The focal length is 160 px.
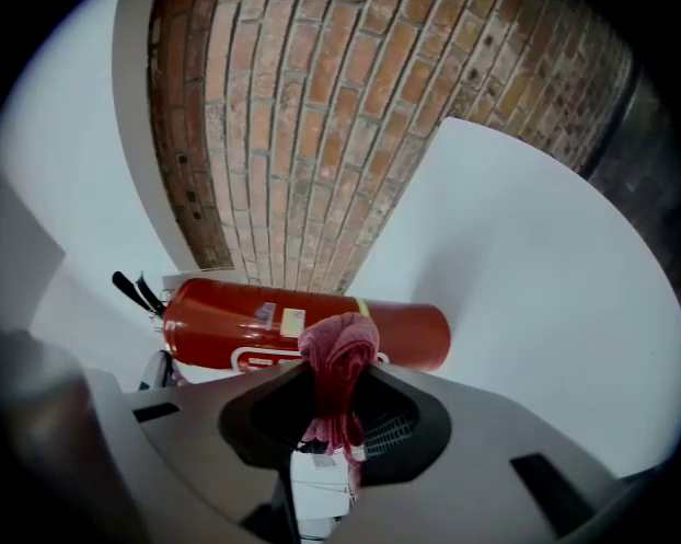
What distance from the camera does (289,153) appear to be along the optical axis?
0.34 metres

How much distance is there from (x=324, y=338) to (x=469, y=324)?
0.22 meters

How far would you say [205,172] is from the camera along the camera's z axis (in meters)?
0.34

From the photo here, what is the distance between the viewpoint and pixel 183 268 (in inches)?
18.40

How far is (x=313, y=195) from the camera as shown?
1.430ft

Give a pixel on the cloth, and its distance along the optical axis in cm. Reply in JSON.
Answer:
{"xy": [339, 349], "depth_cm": 9.3}

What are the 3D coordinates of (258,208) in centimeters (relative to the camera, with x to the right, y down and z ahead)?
(-24.5, -19.4, 45.6)

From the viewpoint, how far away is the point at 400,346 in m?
0.20

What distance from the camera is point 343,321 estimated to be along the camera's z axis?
0.10m

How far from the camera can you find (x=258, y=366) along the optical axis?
158 mm

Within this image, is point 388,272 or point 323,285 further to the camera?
point 323,285

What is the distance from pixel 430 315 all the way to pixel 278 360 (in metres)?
0.23

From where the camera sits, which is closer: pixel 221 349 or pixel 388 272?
pixel 221 349

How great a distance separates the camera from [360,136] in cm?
32.0

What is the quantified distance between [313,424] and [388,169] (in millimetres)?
487

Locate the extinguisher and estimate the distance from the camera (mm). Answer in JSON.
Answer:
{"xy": [254, 319], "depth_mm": 166}

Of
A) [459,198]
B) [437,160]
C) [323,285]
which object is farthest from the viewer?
[323,285]

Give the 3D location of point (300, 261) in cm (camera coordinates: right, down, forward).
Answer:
(-15.8, -4.4, 64.6)

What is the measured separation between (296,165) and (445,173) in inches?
13.35
